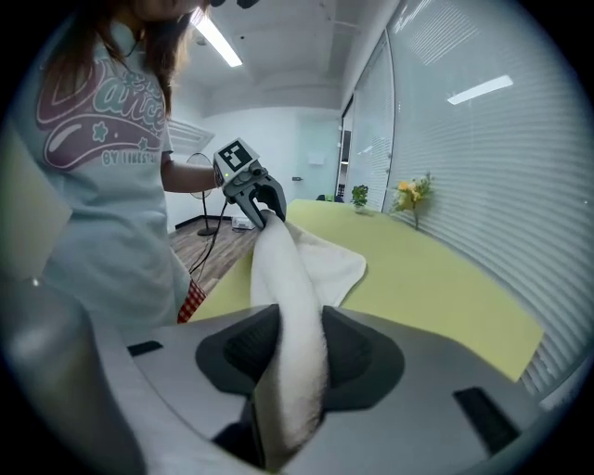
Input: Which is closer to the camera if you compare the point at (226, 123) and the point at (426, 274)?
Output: the point at (426, 274)
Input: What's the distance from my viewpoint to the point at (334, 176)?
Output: approximately 255.1 centimeters
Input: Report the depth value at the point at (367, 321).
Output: approximately 6.9 centimeters
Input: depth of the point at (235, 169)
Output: approximately 24.8 centimeters
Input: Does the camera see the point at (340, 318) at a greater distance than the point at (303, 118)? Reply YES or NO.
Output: NO
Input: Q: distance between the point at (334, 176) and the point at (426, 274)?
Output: approximately 269.0 centimeters
